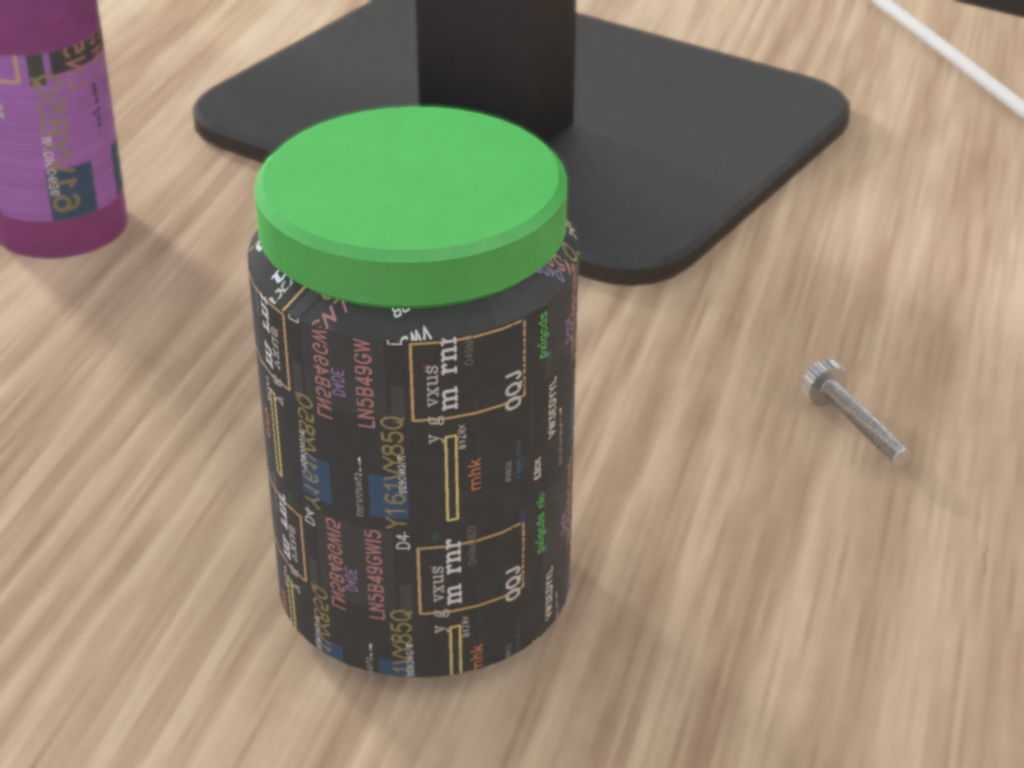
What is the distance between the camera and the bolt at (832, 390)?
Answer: I'd say 55.1 cm.
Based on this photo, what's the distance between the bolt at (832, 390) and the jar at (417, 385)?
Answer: It's about 19.0 cm.
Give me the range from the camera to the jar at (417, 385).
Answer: It's about 40.3 cm away.
